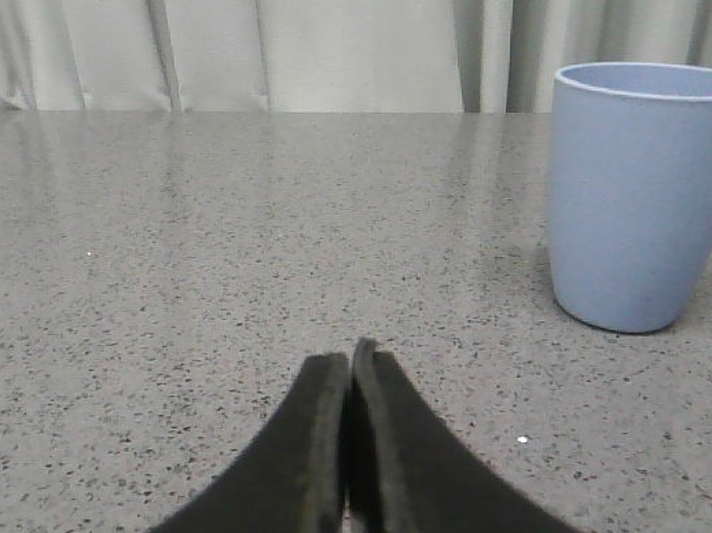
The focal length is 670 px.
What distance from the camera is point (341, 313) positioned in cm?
30.9

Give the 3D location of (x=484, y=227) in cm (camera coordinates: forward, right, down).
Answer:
(40.5, 7.7, -2.4)

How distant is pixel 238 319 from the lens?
0.30 m

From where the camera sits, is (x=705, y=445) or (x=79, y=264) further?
(x=79, y=264)

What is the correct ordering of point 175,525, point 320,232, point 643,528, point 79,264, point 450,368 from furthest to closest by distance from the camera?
point 320,232, point 79,264, point 450,368, point 643,528, point 175,525

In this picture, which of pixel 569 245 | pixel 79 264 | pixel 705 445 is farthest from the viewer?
pixel 79 264

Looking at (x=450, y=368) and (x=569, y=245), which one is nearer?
(x=450, y=368)

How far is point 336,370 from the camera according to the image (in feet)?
0.37

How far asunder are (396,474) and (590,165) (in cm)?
21.8

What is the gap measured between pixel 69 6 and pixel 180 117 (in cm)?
14.0

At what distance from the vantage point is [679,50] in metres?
0.66

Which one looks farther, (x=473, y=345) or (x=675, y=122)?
(x=473, y=345)

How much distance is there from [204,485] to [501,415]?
0.347 feet

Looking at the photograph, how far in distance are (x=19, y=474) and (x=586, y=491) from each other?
178 mm

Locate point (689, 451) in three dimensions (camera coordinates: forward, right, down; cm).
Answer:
(23.0, 11.1, 6.1)

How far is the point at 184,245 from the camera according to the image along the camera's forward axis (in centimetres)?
37.7

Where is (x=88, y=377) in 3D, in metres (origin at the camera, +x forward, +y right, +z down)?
(0.264, -0.104, 0.043)

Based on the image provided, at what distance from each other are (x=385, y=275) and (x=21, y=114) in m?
0.48

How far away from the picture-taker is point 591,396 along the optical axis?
257 mm

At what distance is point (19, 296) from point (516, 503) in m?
0.31

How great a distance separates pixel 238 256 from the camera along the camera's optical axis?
1.195 feet

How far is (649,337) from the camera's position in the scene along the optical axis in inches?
11.67

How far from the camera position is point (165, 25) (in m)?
0.63
